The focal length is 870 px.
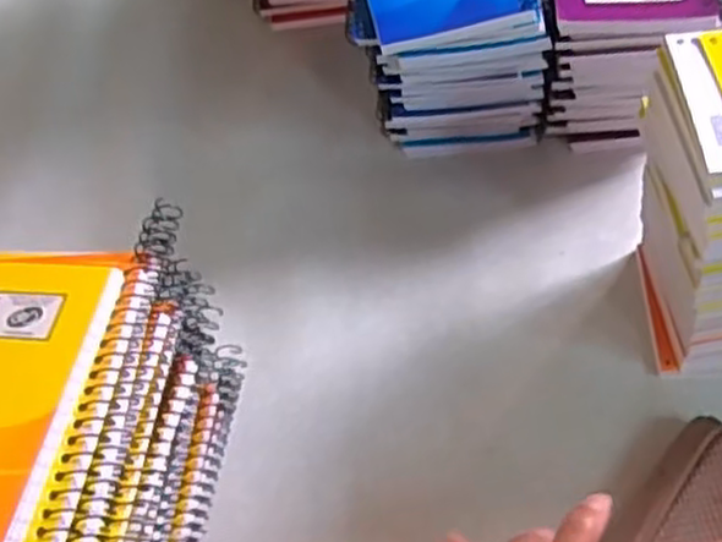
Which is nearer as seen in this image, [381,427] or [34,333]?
[34,333]

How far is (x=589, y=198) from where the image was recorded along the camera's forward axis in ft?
1.664

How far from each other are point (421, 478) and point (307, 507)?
0.182 ft

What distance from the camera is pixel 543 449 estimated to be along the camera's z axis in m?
0.425

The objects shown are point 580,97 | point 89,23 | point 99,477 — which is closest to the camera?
point 99,477

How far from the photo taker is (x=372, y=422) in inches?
17.41

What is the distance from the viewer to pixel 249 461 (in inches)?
17.36

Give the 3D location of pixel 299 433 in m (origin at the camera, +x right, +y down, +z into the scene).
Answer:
(-0.030, 0.081, 0.445)

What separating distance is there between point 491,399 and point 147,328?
0.585ft

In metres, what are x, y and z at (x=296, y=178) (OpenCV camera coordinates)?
(-0.040, -0.060, 0.556)

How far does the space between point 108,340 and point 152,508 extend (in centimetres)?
7.7

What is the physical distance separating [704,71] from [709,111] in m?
0.023

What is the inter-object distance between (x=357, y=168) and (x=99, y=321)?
0.802ft

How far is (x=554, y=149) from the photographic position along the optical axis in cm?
52.8

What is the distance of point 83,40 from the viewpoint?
0.642 m

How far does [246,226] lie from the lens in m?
0.536

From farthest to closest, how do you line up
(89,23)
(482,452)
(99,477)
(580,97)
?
(89,23) > (580,97) > (482,452) > (99,477)

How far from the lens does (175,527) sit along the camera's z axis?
0.396m

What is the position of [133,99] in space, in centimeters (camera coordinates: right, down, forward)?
(-15.5, -11.8, 60.4)

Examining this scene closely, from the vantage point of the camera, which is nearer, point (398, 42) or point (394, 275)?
point (398, 42)

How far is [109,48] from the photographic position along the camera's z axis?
2.073ft

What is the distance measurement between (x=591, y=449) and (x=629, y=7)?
22.7 centimetres
